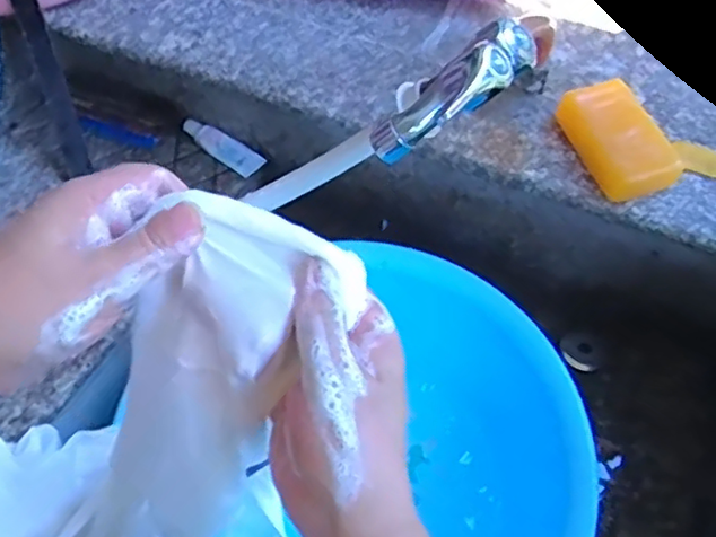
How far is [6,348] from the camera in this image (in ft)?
0.841

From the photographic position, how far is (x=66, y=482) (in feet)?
1.563

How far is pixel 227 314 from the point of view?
0.295m

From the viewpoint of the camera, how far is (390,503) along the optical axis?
0.278 metres

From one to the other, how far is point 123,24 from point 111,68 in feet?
0.418

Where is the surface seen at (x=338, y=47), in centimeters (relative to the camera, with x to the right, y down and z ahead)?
(-1.8, -19.8, 62.5)

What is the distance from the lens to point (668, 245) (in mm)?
626

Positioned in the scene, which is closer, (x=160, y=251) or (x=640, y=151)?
(x=160, y=251)

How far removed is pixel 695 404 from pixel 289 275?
530 mm

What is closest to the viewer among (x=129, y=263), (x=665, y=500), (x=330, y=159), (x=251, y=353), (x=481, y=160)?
(x=129, y=263)

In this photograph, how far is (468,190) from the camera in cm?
67.4

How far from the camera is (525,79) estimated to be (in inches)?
23.95

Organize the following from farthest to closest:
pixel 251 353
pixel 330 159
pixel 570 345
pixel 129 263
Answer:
1. pixel 570 345
2. pixel 330 159
3. pixel 251 353
4. pixel 129 263

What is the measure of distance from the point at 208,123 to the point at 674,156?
1.483 feet

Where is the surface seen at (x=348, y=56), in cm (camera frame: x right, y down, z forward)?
(-0.9, -18.8, 62.0)

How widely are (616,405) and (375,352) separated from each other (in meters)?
0.470

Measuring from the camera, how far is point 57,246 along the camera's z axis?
0.866 feet

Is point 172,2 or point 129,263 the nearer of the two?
point 129,263

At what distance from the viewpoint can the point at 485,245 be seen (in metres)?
0.728

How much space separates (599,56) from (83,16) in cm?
46.8

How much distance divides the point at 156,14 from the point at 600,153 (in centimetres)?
41.6

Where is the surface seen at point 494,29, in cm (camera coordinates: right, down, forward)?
(7.6, -13.4, 39.0)

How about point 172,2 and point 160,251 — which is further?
point 172,2
